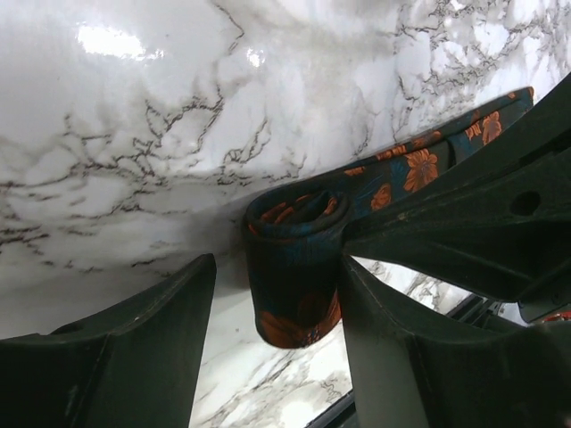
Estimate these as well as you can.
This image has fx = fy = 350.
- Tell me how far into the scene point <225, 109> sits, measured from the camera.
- 5.4 inches
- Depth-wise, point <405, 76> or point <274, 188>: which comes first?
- point <274, 188>
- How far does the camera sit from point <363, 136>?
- 8.1 inches
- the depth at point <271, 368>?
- 8.2 inches
